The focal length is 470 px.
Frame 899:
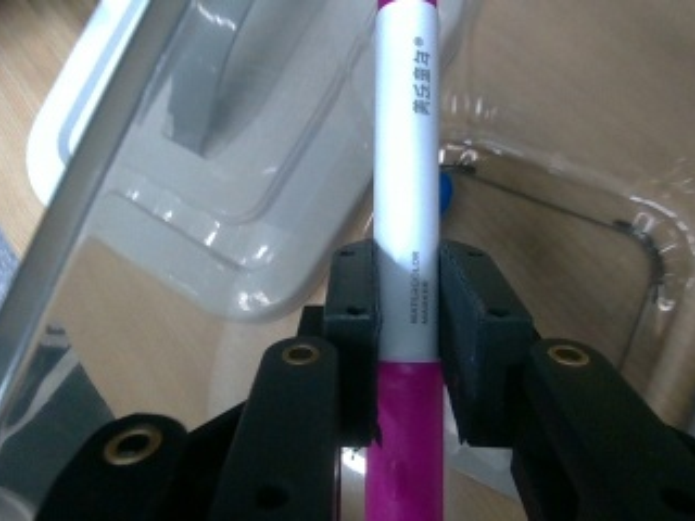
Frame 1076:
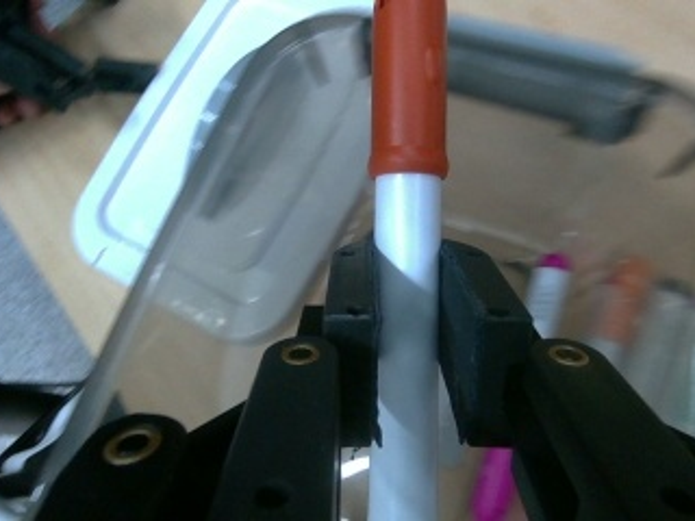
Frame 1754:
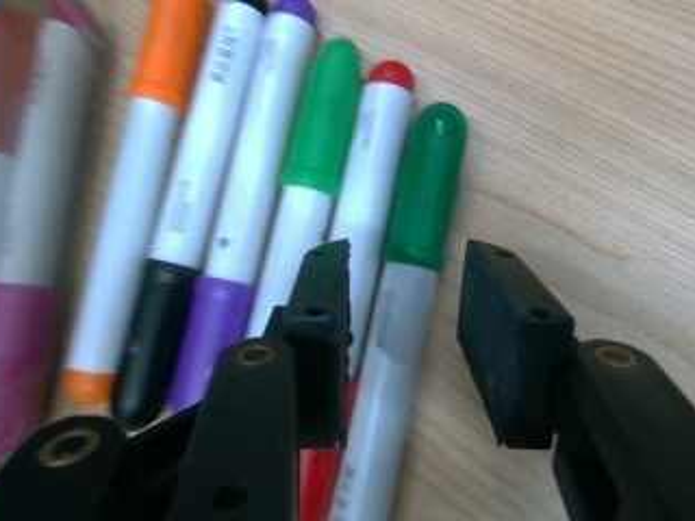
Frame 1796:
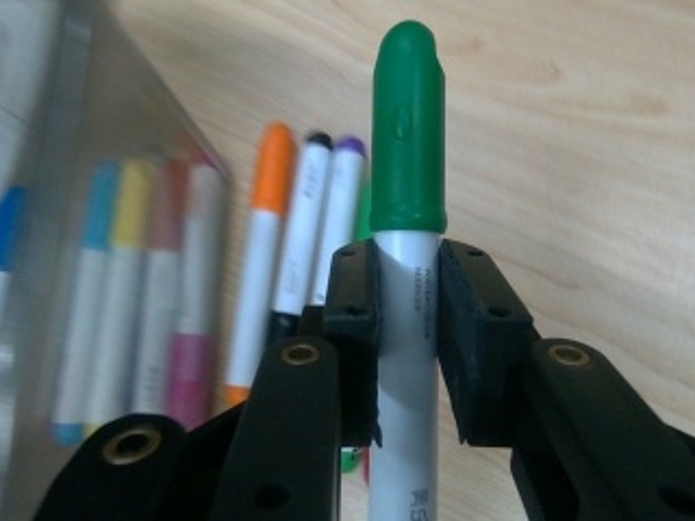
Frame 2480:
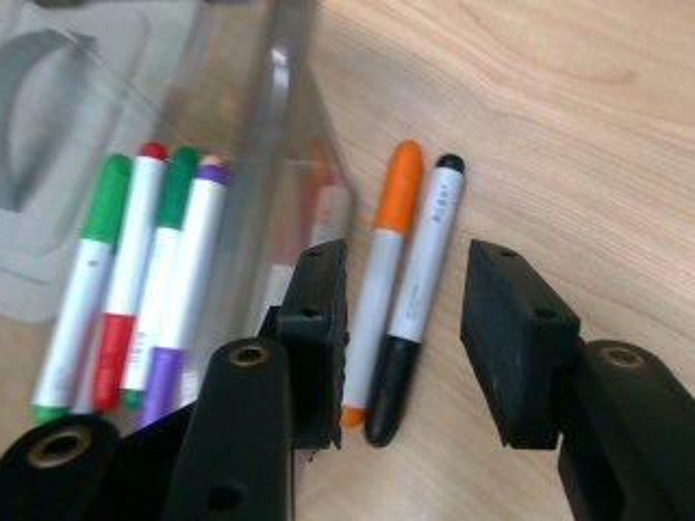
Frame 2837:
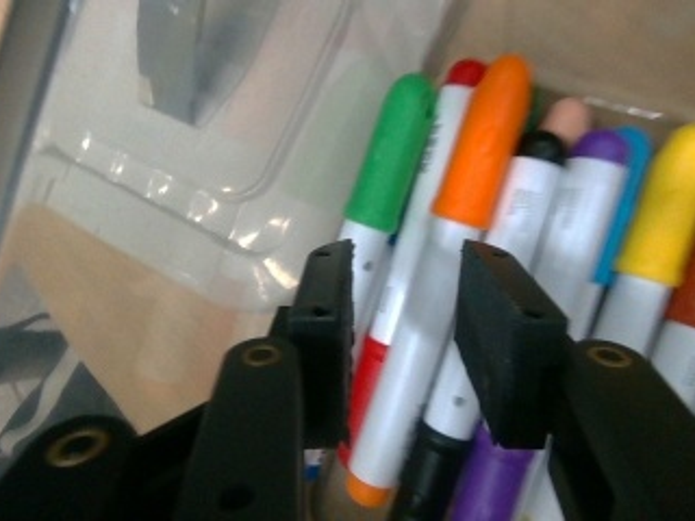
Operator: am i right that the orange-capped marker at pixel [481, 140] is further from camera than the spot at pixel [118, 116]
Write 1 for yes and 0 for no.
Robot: 0
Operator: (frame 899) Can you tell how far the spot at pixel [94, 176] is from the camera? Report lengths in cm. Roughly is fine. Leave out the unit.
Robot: 7
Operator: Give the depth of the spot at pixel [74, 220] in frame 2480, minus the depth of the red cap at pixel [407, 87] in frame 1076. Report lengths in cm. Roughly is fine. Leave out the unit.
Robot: 18
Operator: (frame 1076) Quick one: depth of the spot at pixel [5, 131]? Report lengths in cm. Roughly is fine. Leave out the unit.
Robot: 36
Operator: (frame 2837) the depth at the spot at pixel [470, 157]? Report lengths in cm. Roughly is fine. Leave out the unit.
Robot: 13
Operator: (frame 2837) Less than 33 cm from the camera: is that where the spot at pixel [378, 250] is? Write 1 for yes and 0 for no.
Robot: 1
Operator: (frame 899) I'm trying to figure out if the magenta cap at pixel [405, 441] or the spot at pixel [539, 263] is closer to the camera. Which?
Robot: magenta cap at pixel [405, 441]
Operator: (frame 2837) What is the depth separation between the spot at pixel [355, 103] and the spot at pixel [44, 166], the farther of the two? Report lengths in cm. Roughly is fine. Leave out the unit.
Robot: 4
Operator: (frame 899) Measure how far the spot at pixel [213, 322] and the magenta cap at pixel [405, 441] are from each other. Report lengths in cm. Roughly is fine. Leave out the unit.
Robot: 14
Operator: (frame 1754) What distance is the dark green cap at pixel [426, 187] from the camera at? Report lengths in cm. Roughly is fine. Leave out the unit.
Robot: 13
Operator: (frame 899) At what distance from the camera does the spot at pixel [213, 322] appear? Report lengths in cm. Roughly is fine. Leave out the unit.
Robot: 21
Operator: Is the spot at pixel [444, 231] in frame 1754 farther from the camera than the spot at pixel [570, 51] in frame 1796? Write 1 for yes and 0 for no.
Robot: 0
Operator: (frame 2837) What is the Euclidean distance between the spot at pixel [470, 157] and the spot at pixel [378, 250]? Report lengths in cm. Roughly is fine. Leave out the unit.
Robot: 4
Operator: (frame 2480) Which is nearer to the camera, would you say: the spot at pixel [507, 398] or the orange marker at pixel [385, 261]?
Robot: spot at pixel [507, 398]
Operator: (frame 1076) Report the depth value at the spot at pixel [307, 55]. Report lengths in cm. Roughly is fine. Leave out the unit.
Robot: 17
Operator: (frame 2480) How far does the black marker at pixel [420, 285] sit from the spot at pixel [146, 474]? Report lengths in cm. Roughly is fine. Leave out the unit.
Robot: 16
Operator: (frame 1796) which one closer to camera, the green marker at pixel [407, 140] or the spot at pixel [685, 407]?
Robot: green marker at pixel [407, 140]
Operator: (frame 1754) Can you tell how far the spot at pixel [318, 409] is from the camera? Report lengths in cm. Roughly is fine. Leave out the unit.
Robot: 8
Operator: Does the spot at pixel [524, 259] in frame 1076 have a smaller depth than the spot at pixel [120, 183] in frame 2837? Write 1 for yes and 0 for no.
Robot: 0
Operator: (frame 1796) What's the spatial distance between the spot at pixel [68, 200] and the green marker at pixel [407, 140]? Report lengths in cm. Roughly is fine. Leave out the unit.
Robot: 9
